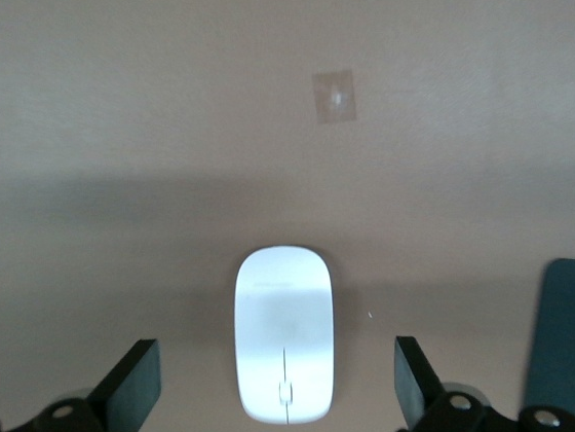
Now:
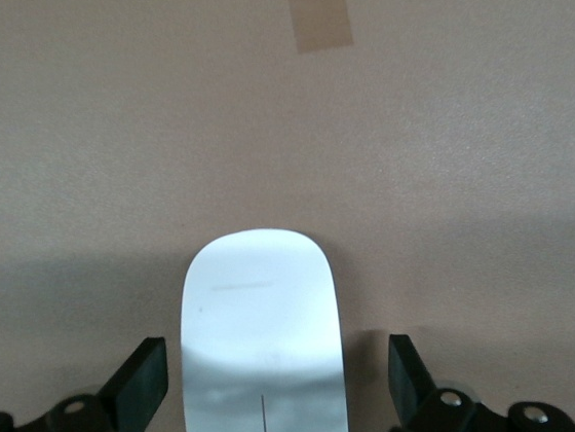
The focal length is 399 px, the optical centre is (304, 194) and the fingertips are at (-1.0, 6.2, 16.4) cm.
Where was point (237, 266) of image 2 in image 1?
[271, 270]
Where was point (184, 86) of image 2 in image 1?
[234, 141]
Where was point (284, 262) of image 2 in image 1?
[300, 269]
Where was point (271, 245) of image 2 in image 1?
[292, 258]
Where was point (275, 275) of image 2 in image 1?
[295, 279]
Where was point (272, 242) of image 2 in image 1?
[293, 256]
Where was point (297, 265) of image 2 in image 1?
[308, 274]
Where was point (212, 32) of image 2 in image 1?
[256, 104]
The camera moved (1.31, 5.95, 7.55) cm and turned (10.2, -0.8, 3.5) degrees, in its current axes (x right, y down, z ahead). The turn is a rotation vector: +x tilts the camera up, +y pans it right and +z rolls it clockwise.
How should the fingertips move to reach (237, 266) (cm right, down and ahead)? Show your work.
Match in image 1: (271, 270)
Lens distortion: small
Corrected for the turn = (271, 270) rotated by (-10.2, 0.8, -3.5) degrees = (282, 349)
Disparity in y = 349 - 266 = 83 px
Pixels from centre = 349 - 194 = 155 px
Depth = (focal length * move down - pixels from centre * move ahead) / disparity = (399 * 5.95 - 155 * 7.55) / 83 = (2374.05 - 1170.25) / 83 = 1203.8 / 83 = 14.5 cm
Right of the camera = (x - centre x) * depth / focal length = (237 - 304) * 14.5 / 399 = -2.4 cm
Down from the camera = (y - centre y) * depth / focal length = (266 - 194) * 14.5 / 399 = 2.6 cm
From the fingertips = (right, down, depth) - fingertips = (-2.4, 2.6, 14.5) - (-1.0, 6.2, 16.4) = (-1.4, -3.6, -1.9) cm
Is that point where the fingertips would close? no
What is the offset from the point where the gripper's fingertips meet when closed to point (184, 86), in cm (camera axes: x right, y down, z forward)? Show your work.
Match in image 1: (234, 141)
Lens distortion: small
Corrected for the turn = (234, 141) rotated by (-10.2, 0.8, -3.5) degrees = (239, 217)
Disparity in y = 217 - 86 = 131 px
Pixels from centre = 217 - 194 = 23 px
Depth = (focal length * move down - pixels from centre * move ahead) / disparity = (399 * 5.95 - 23 * 7.55) / 131 = (2374.05 - 173.65) / 131 = 2200.4 / 131 = 16.8 cm
Right of the camera = (x - centre x) * depth / focal length = (184 - 304) * 16.8 / 399 = -5.1 cm
Down from the camera = (y - centre y) * depth / focal length = (86 - 194) * 16.8 / 399 = -4.5 cm
From the fingertips = (right, down, depth) - fingertips = (-5.1, -4.5, 16.8) - (-1.0, 6.2, 16.4) = (-4.1, -10.7, 0.4) cm
Is that point where the fingertips would close? no
